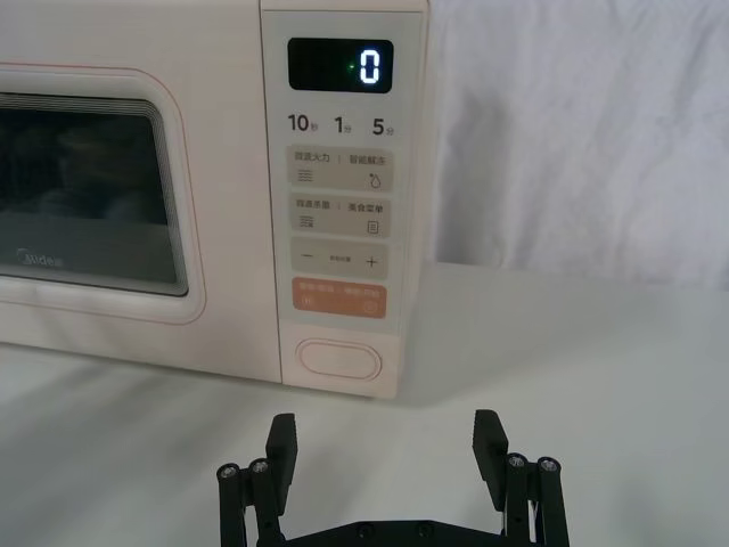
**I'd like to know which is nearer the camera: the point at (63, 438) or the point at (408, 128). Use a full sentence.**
Comparing the point at (63, 438) with the point at (408, 128), the nearer to the camera is the point at (408, 128).

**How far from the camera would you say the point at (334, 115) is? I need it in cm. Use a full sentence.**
The range from the camera to the point at (334, 115) is 23.0 cm.

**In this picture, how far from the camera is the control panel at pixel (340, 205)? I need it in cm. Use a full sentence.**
In this image, the depth of the control panel at pixel (340, 205) is roughly 25.0 cm.

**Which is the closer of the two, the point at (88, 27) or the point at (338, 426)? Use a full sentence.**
Between the point at (88, 27) and the point at (338, 426), the one closer to the camera is the point at (88, 27).

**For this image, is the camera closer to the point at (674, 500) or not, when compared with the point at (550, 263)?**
yes

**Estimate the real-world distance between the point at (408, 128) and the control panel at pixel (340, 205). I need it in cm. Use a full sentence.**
Measured point to point, the point at (408, 128) and the control panel at pixel (340, 205) are 5.6 cm apart.

